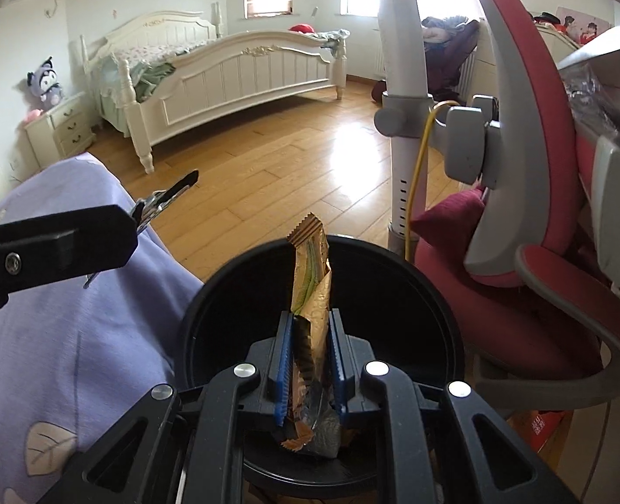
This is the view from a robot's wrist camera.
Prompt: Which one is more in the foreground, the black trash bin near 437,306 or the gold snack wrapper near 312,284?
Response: gold snack wrapper

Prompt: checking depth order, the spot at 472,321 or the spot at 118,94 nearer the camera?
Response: spot at 472,321

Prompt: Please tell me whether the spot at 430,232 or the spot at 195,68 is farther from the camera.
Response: spot at 195,68

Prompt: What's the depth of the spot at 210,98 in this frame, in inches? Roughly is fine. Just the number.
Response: 54

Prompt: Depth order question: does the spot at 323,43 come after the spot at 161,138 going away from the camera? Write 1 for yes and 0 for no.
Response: 1

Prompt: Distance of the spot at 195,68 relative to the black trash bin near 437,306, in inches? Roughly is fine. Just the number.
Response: 65

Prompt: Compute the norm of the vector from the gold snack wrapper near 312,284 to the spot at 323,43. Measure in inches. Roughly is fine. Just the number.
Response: 92

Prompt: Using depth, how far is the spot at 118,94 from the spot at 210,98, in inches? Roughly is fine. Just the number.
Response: 23

